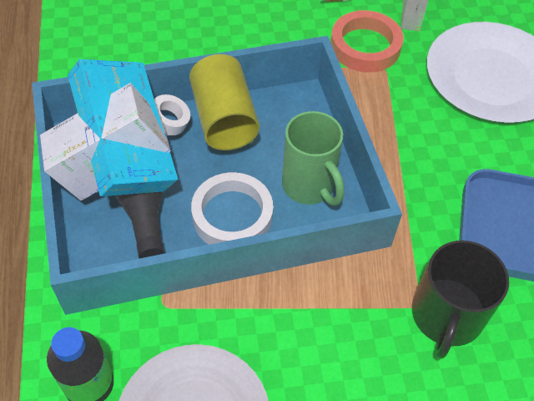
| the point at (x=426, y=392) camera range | 31.1 inches |
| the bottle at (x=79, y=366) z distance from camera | 27.5 inches |
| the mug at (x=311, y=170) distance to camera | 33.7 inches |
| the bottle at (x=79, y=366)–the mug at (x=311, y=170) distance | 13.6 inches |
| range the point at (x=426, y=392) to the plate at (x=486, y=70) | 19.9 inches |
